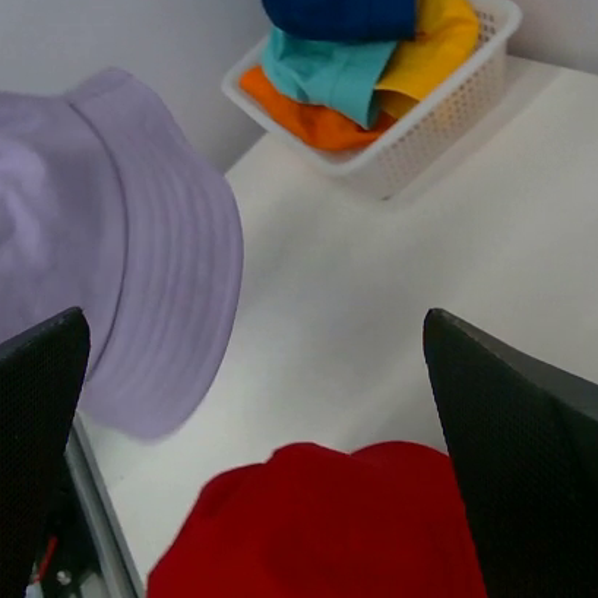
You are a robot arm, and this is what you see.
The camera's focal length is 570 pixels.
the red hat at (x=329, y=527) distance from viewpoint (inches)	10.4
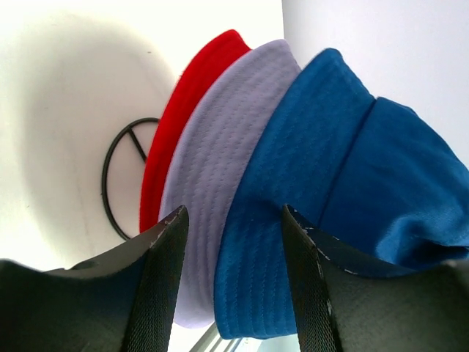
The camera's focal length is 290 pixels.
the lilac hat at (x=220, y=176) distance from viewpoint (inches)	6.3
